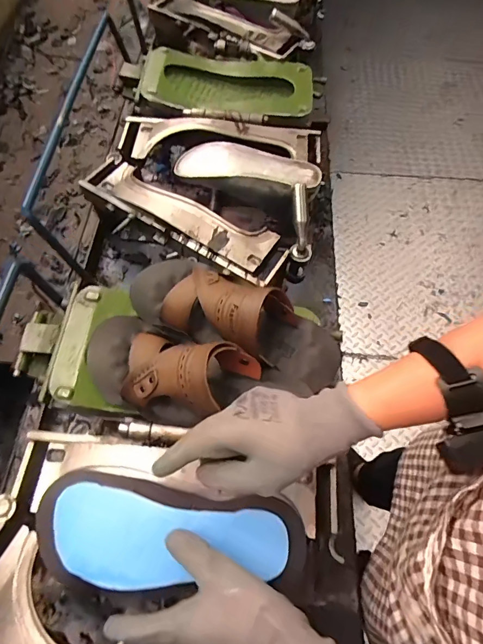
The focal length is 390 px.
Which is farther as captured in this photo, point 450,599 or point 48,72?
point 48,72

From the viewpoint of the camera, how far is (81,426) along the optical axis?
2.051ft

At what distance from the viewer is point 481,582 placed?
277 millimetres

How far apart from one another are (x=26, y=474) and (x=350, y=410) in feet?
1.25

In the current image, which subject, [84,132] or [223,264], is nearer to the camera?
[223,264]

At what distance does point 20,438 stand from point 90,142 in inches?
32.01

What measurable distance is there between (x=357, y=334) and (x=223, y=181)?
950mm

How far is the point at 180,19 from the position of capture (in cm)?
92.9

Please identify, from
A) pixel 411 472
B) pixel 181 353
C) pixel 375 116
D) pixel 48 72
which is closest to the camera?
pixel 181 353

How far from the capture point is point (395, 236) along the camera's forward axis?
1703mm

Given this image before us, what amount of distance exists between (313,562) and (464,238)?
1.61m

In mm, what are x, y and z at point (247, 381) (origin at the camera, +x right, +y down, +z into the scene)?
(8, 74, 488)

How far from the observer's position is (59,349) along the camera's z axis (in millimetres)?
499

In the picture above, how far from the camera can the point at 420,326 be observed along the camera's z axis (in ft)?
4.90

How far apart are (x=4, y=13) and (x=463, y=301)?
1998mm

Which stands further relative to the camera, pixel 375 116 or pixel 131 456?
pixel 375 116

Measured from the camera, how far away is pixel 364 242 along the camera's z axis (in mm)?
1670

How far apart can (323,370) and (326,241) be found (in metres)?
0.41

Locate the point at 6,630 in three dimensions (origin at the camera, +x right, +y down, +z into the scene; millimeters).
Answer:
(-231, 304, 386)

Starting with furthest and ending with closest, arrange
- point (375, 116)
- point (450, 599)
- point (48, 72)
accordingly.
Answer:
1. point (375, 116)
2. point (48, 72)
3. point (450, 599)

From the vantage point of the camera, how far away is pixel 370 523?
116.4cm

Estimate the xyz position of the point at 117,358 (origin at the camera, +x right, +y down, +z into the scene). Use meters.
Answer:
(-0.153, 0.045, 0.484)

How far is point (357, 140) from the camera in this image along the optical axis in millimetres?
1982
